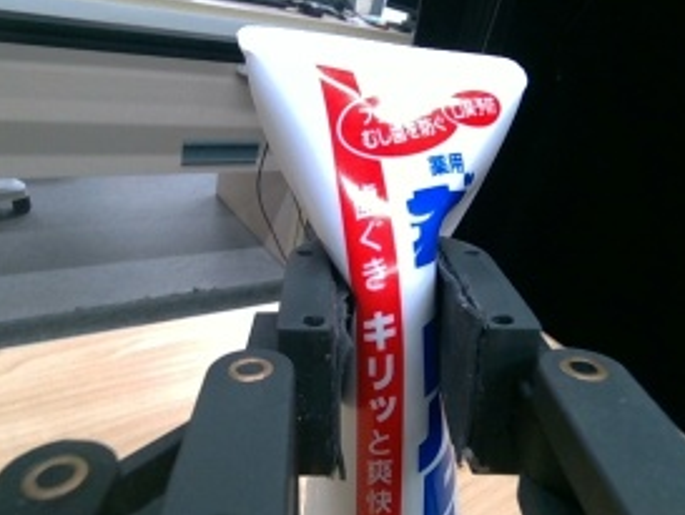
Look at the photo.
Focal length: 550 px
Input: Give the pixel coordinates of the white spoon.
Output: I don't see any white spoon in this image.
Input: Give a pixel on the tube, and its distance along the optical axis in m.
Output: (385, 189), 0.093 m
